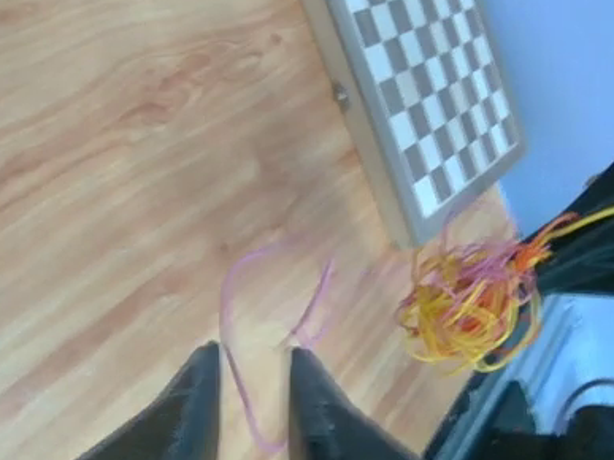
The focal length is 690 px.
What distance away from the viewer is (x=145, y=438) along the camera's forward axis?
0.090m

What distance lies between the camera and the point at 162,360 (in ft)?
1.347

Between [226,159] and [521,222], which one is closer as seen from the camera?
[226,159]

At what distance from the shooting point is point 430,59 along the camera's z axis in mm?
675

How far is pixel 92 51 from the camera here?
1.354 feet

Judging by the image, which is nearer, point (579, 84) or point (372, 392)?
point (372, 392)

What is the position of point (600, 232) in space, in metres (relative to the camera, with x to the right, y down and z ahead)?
(0.138, 0.002, 0.335)

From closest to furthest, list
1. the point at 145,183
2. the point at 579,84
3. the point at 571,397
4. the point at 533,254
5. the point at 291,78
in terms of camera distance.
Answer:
the point at 533,254
the point at 145,183
the point at 291,78
the point at 579,84
the point at 571,397

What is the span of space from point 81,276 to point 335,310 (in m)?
0.227

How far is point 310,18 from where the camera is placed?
581 mm

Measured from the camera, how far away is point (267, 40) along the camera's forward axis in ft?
1.765

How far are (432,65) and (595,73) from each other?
217mm

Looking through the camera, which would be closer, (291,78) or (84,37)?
(84,37)

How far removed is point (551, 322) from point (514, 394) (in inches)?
6.09

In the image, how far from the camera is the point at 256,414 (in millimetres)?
462

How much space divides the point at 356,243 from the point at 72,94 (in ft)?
0.888

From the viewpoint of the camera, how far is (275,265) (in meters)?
0.501

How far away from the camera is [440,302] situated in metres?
0.337

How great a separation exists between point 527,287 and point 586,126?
1.734 feet

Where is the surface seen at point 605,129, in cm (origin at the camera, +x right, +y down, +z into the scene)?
(33.0, -11.1, 79.7)

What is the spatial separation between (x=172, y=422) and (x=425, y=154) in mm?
567

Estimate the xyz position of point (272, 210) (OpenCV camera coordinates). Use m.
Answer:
(-0.027, -0.014, 0.509)

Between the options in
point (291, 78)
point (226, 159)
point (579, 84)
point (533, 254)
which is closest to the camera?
point (533, 254)
